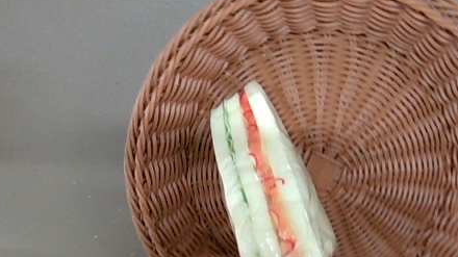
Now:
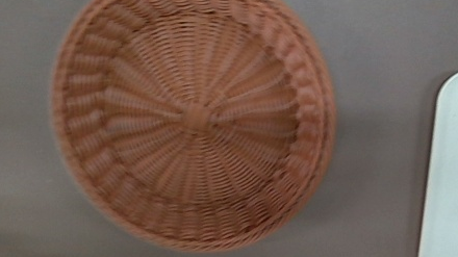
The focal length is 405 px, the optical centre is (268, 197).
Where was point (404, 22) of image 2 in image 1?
out of view
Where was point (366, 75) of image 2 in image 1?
out of view
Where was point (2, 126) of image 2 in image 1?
[43, 160]
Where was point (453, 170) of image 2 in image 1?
out of view
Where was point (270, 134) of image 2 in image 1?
[411, 201]
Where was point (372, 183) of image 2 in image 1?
out of view
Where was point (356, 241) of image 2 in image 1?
out of view
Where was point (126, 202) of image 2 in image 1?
out of view
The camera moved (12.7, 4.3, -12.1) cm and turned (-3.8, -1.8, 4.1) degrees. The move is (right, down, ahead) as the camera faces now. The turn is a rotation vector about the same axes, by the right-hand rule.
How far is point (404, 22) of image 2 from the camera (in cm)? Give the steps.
Same point in image 1: out of view, so can't triangulate
Estimated depth ≈ 42.4 cm
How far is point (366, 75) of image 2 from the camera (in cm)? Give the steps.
Same point in image 1: out of view, so can't triangulate
Estimated depth ≈ 44.4 cm
